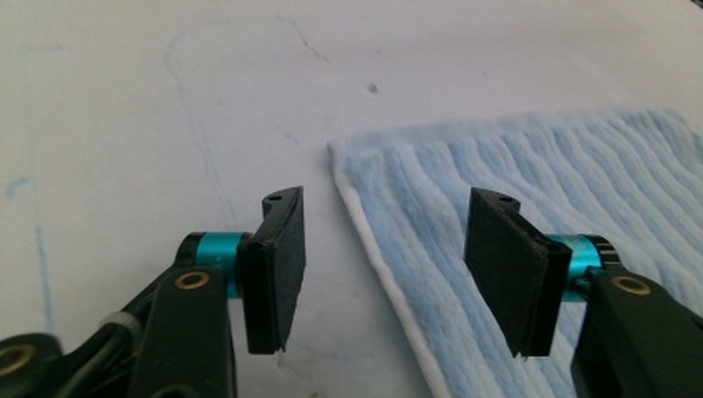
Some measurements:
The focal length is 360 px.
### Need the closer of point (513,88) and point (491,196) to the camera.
Point (491,196).

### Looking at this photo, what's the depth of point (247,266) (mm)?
71 mm.

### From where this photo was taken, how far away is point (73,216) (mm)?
116 mm.

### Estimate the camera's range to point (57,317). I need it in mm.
100 mm.

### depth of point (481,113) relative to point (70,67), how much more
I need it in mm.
55 mm.

